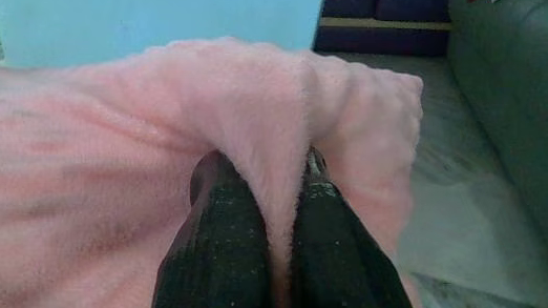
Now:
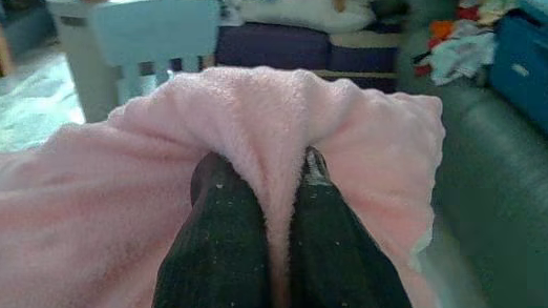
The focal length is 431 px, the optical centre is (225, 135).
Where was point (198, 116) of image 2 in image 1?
moved
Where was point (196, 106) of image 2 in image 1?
moved
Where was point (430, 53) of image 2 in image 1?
out of view
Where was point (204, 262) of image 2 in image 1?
on the gripper
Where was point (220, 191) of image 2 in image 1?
on the gripper
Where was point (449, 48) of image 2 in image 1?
out of view
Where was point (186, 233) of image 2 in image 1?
on the gripper
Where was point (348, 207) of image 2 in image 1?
on the gripper
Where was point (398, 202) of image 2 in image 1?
moved
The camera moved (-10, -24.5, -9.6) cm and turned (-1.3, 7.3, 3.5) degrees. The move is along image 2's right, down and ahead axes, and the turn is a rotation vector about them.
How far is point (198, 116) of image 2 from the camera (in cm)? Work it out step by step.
Match in image 1: it moved, so can't triangulate
Depth ~ 9.7 cm
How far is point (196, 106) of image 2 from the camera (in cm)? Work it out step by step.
Match in image 1: it moved, so can't triangulate
Depth ~ 9.9 cm
